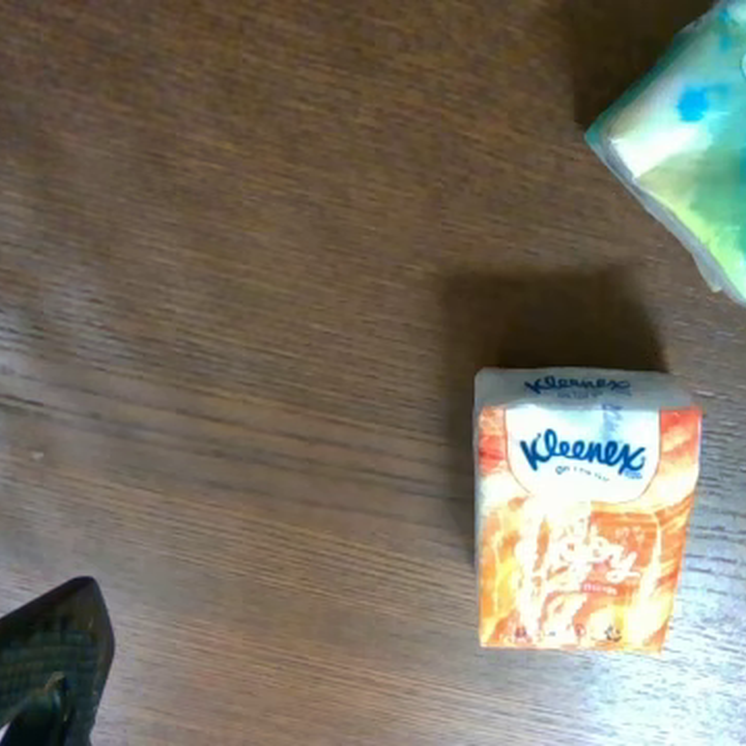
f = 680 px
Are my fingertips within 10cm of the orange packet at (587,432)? yes
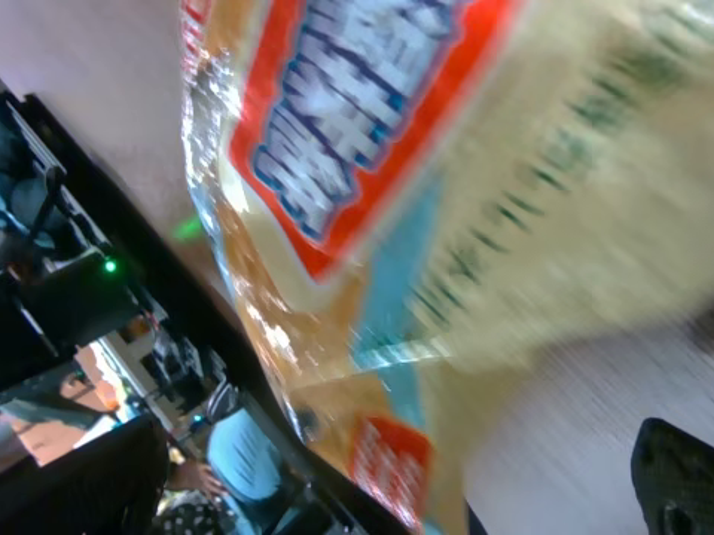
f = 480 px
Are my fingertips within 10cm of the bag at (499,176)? yes
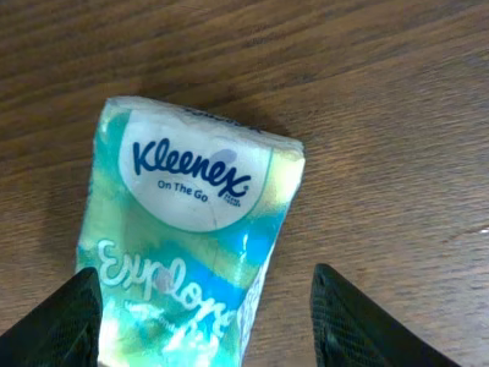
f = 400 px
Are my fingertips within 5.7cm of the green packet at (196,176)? yes
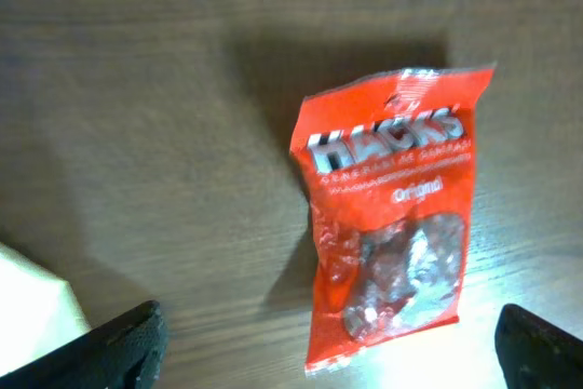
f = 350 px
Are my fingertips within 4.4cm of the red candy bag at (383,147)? no
